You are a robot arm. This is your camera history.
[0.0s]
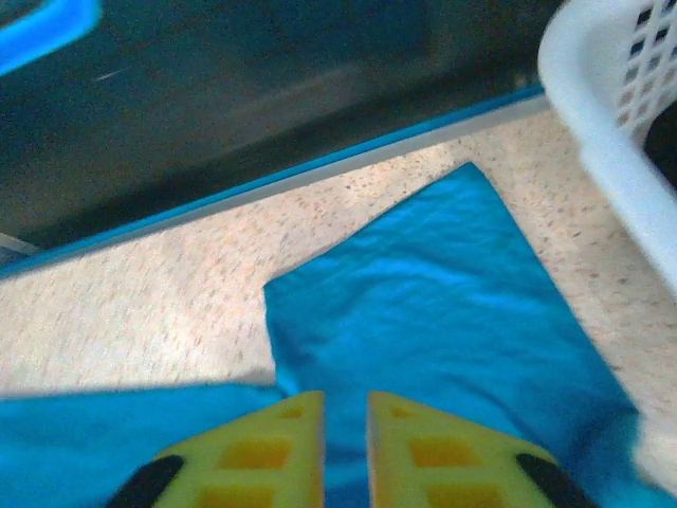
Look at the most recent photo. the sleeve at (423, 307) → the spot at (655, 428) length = 5.0 in
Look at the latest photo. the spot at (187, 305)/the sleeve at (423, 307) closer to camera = the sleeve at (423, 307)
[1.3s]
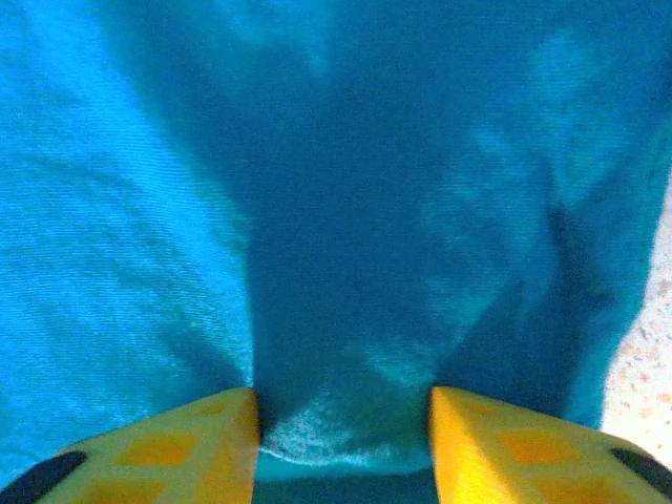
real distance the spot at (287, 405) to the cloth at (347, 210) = 1.8 in
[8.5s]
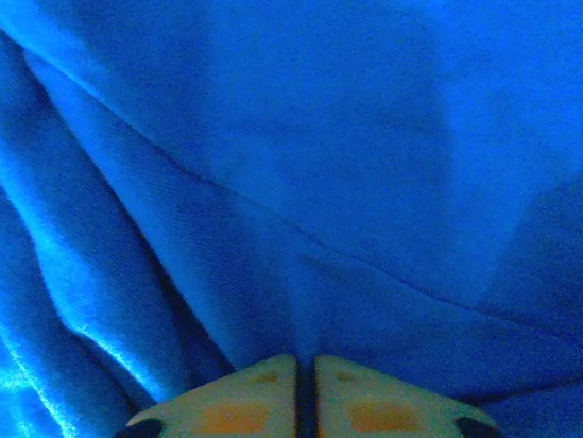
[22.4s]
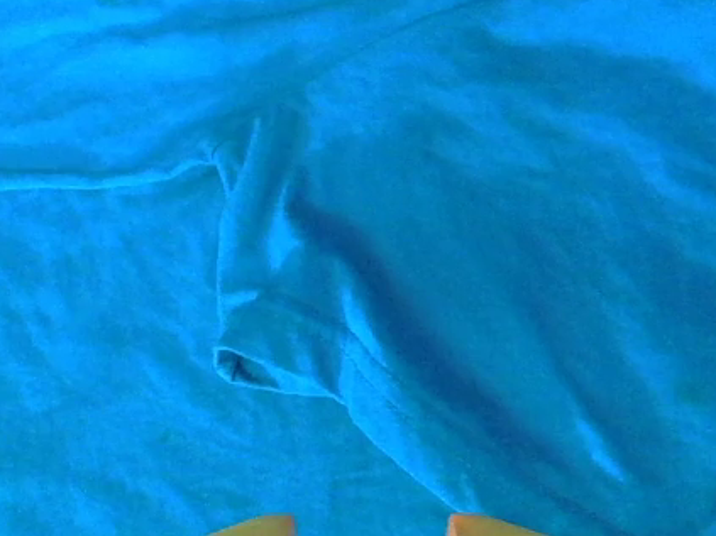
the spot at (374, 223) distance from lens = 8.3 in
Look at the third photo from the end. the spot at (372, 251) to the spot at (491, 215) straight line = 1.0 in
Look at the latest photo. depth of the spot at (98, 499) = 9.2 in
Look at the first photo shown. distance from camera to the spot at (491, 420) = 8.7 in
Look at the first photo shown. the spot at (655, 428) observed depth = 7.8 in
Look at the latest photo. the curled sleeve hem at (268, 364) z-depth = 8.0 in
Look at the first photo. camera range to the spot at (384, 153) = 11.6 in
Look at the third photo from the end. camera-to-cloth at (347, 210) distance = 3.2 in
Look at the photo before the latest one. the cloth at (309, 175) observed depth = 3.2 in
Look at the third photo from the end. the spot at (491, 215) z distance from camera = 3.1 in
